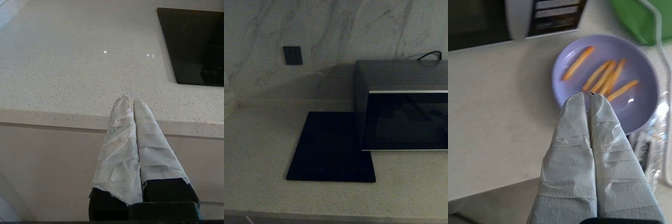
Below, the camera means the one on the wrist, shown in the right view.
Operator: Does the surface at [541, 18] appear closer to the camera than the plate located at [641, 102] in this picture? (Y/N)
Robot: Y
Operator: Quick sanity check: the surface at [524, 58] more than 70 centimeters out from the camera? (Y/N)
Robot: N
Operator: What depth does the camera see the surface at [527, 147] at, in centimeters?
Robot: About 38.7 centimeters from the camera.
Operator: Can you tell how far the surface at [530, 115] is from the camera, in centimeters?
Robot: It's 40.2 centimeters away.
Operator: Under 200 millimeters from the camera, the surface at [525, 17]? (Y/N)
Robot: N
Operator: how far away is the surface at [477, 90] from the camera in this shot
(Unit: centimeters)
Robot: About 40.0 centimeters.
